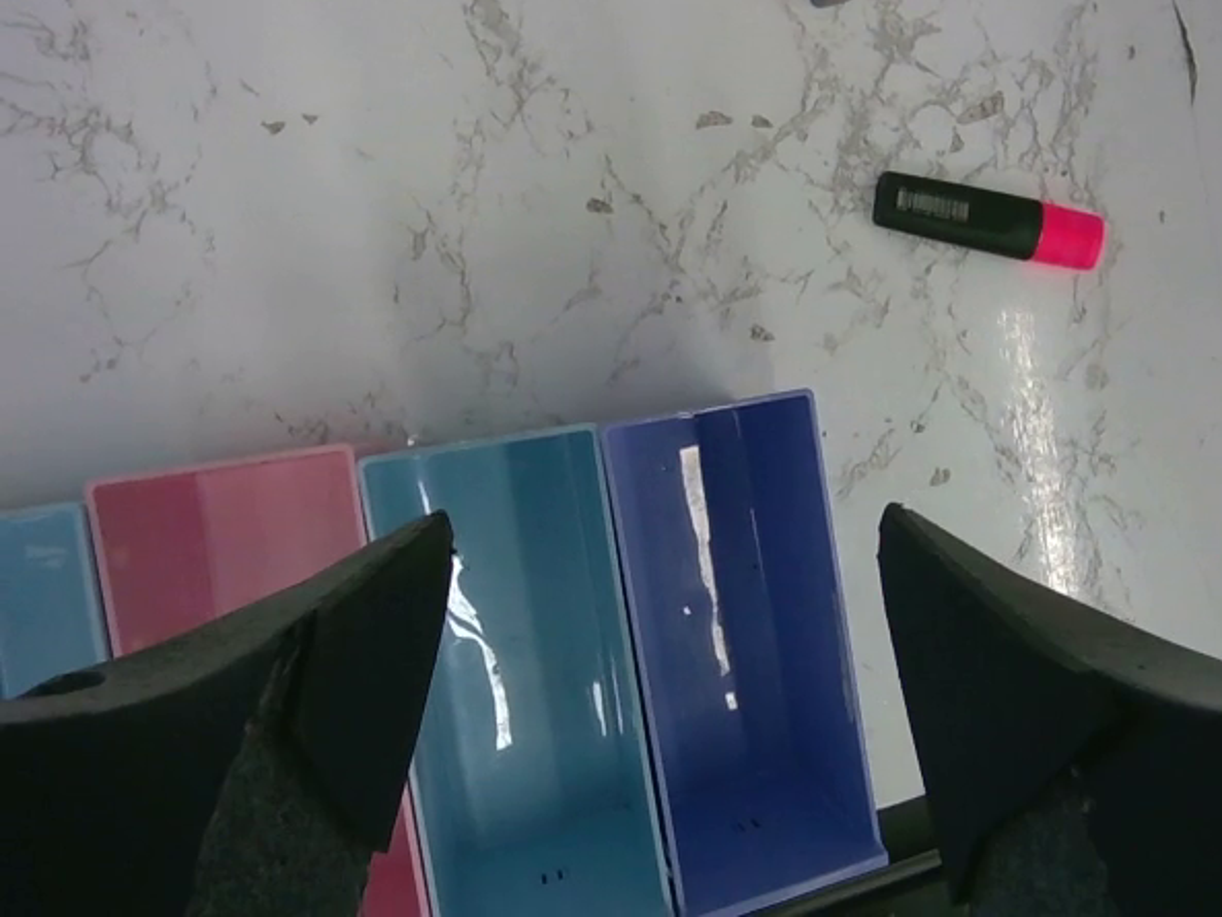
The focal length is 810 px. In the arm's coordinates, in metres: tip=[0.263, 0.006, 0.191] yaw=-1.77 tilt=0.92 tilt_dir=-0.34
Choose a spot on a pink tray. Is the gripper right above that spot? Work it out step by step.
Pink tray: at (202, 540)
Where the gripper would land: (605, 493)
Gap right in the picture ~ -0.143 m
Gap up in the picture ~ -0.019 m
Picture right, in the arm's axes = (cos(yaw), sin(yaw)) = (cos(-1.77), sin(-1.77)) = (-0.198, -0.980)
Picture up, in the arm's axes = (-sin(yaw), cos(yaw)) = (0.980, -0.198)
Move = gap right * picture right + gap up * picture up = -0.143 * (-0.198, -0.980) + (-0.019) * (0.980, -0.198) = (0.010, 0.144) m
Goal = tip + move = (0.263, 0.006) + (0.010, 0.144) = (0.273, 0.150) m
Distance to move = sqrt(0.010**2 + 0.144**2) = 0.144 m
Lined up (within 0.02 m)? 0.144 >= 0.02, so no
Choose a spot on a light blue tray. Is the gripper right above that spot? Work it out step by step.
Light blue tray: at (52, 627)
Where the gripper would land: (605, 493)
Gap right in the picture ~ -0.191 m
Gap up in the picture ~ -0.048 m
Picture right, in the arm's axes = (cos(yaw), sin(yaw)) = (cos(-1.77), sin(-1.77)) = (-0.198, -0.980)
Picture up, in the arm's axes = (-sin(yaw), cos(yaw)) = (0.980, -0.198)
Move = gap right * picture right + gap up * picture up = -0.191 * (-0.198, -0.980) + (-0.048) * (0.980, -0.198) = (-0.009, 0.197) m
Goal = tip + move = (0.263, 0.006) + (-0.009, 0.197) = (0.254, 0.203) m
Distance to move = sqrt((-0.009)**2 + 0.197**2) = 0.197 m
Lined up (within 0.02 m)? 0.197 >= 0.02, so no
